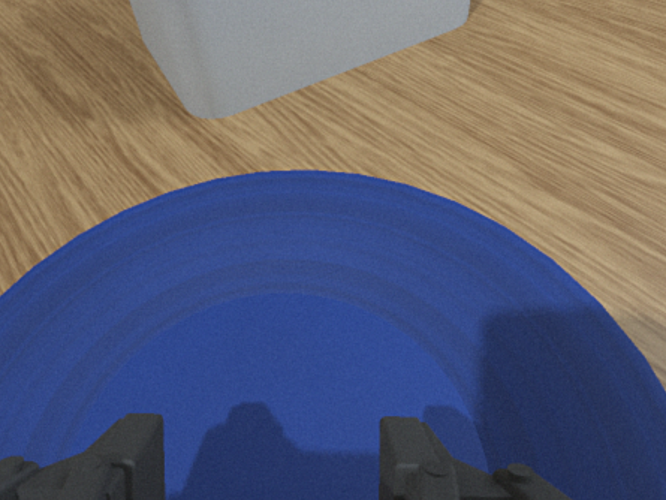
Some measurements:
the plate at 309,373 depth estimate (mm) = 186
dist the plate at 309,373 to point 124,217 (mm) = 96
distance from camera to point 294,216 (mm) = 216
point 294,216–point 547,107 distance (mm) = 145
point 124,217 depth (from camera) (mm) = 211
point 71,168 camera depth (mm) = 266
